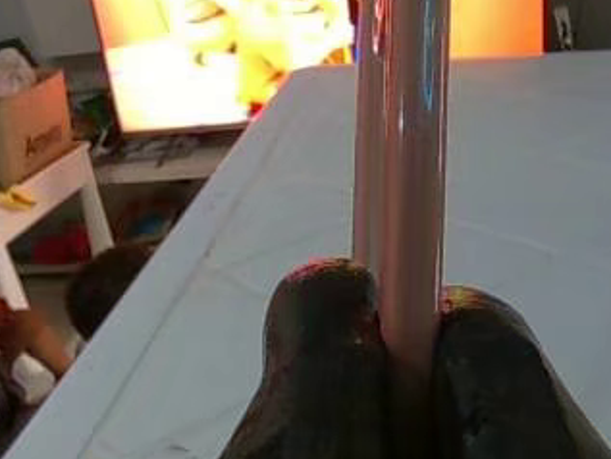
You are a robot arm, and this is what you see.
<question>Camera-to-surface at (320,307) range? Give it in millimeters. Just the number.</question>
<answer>81</answer>
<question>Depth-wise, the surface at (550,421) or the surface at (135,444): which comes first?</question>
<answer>surface at (550,421)</answer>
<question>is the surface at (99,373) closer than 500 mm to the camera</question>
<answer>Yes</answer>
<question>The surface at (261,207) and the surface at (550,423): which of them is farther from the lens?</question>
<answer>surface at (261,207)</answer>
